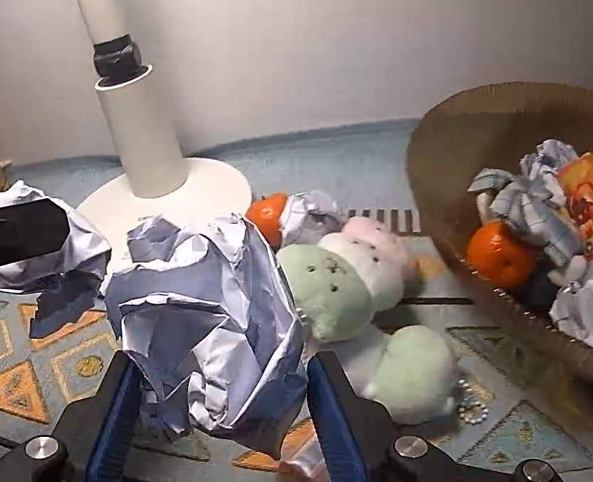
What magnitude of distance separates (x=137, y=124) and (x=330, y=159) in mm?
163

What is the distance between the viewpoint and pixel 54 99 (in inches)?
14.95

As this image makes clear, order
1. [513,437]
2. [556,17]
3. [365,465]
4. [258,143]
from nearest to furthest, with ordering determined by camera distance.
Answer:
[365,465], [513,437], [556,17], [258,143]

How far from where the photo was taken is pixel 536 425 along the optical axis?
0.186 metres

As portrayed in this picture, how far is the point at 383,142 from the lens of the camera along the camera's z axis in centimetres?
36.7

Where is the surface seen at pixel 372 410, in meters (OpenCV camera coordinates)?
(0.018, 0.037, 0.091)

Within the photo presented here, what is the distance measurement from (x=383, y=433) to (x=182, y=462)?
0.148 meters

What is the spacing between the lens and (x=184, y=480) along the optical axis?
0.607 ft

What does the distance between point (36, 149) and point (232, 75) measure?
0.816 feet

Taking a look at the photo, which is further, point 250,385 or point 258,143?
point 258,143

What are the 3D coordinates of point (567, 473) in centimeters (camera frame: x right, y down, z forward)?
(13.8, 10.9, 16.3)

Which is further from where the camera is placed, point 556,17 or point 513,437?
point 556,17

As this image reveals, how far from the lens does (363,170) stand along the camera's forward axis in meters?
0.363

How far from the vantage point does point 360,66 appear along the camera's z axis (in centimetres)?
33.4

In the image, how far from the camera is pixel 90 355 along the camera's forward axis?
24.7 cm

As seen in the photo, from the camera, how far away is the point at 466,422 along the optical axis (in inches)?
7.69

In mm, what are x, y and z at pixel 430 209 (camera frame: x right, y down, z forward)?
(75, -17, 237)

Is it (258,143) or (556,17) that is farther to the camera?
(258,143)

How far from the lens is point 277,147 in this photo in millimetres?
388

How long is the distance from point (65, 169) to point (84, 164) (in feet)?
0.084

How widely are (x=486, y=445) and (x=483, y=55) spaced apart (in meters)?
0.280

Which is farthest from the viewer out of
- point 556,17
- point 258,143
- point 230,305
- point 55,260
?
point 258,143

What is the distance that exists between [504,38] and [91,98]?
1.228 ft
